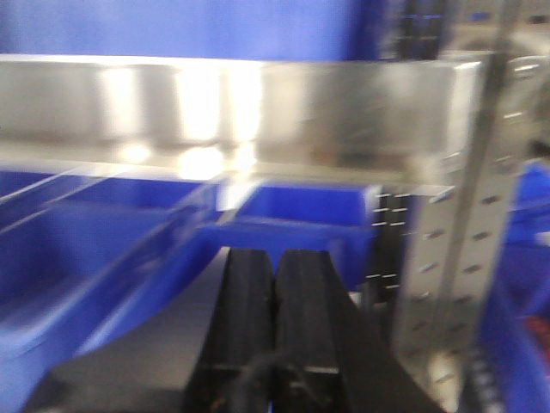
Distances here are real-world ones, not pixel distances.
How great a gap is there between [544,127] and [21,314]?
3.278 feet

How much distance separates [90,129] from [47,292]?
71.2 centimetres

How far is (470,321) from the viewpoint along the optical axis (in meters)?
0.594

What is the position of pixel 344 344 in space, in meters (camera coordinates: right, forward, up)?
(0.014, 0.076, -0.028)

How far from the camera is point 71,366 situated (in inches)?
2.38

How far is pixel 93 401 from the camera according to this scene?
53 mm

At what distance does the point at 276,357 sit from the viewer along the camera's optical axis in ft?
0.249

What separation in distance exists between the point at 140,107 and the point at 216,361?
0.345 m

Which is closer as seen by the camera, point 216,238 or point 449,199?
point 449,199

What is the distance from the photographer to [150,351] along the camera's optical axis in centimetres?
6.6

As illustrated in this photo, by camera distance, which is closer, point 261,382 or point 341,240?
point 261,382

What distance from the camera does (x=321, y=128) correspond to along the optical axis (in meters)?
0.365

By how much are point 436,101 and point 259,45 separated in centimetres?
16.5

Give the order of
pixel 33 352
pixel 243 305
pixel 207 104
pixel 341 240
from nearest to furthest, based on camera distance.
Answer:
1. pixel 243 305
2. pixel 207 104
3. pixel 33 352
4. pixel 341 240

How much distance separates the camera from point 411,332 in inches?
23.66

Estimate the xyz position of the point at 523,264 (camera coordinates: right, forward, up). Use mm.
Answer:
(539, 889, -160)

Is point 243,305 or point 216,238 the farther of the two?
point 216,238

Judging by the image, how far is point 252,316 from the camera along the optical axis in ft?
0.284

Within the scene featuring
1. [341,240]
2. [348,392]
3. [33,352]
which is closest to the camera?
[348,392]

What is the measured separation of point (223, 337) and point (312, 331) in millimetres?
17

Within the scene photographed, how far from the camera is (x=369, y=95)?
35.3cm

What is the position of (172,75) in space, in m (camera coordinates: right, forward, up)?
(-0.081, 0.373, 0.099)
